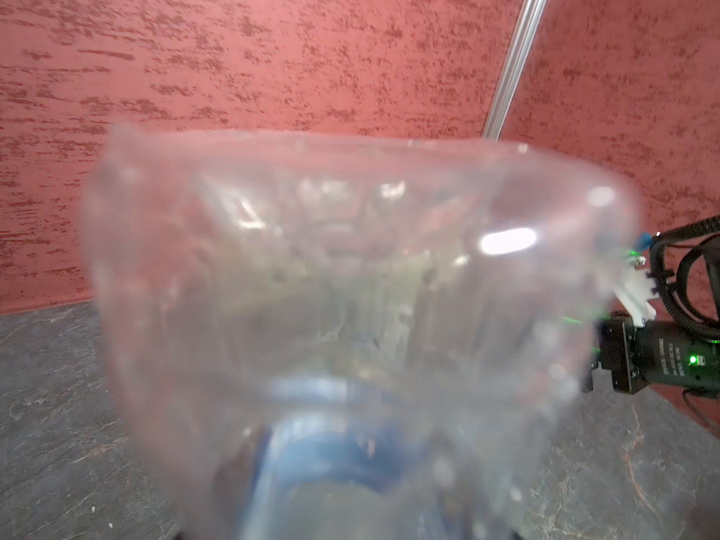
1. Find the difference in distance from the camera, the surface at (284, 123) versus the surface at (650, 287). Report lengths in cm. Tell me briefly.
Around 26.5 cm deeper.
2. Could you tell me how far apart the surface at (537, 159) and the surface at (48, 319) really are in cm? Tell me briefly.
They're about 96.6 cm apart.
3. depth of the surface at (125, 26)
Report lengths in cm. Tell me briefly.
Roughly 40.8 cm from the viewpoint.
